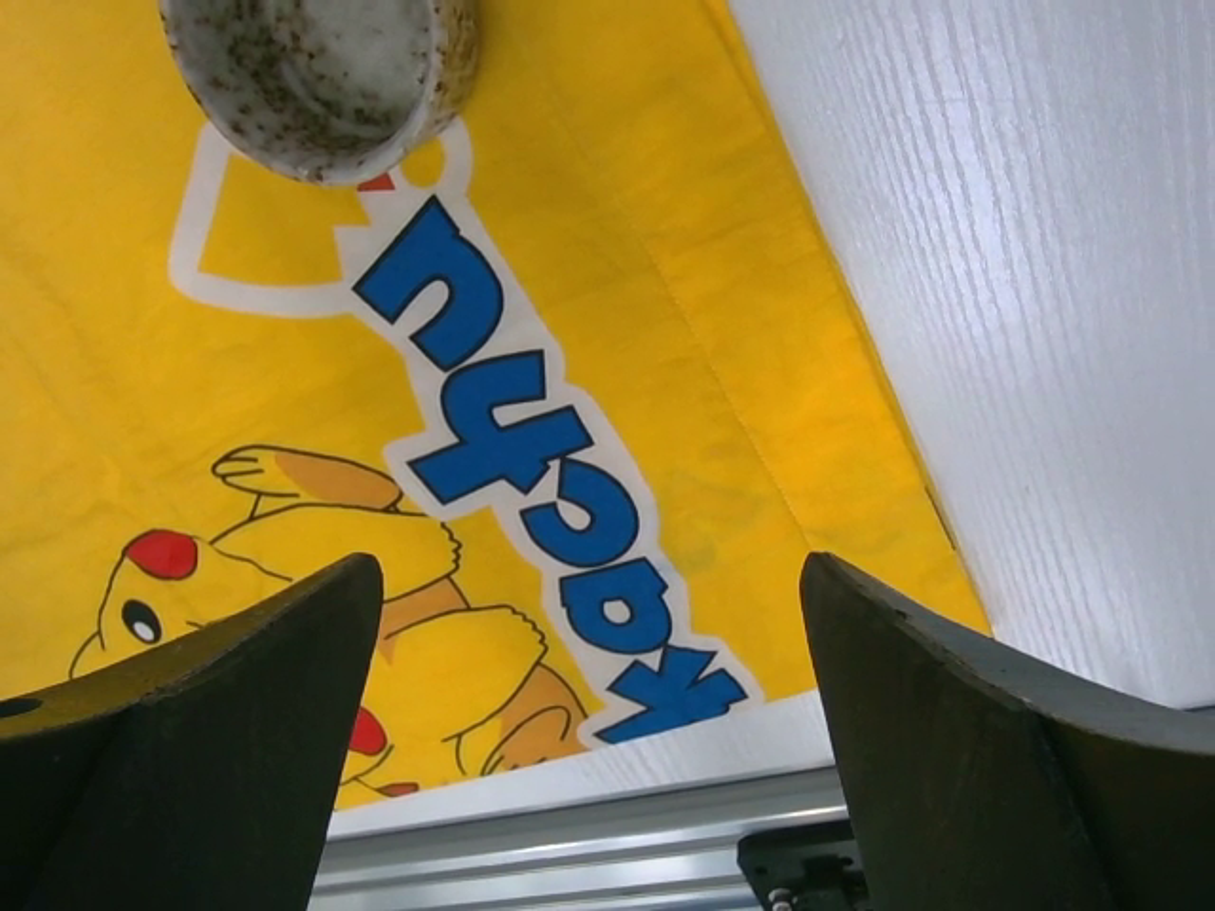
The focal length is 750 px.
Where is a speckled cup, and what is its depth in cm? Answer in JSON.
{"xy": [323, 90], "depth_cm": 21.2}
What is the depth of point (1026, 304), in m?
0.215
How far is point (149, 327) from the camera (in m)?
0.265
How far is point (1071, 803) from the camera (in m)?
0.065
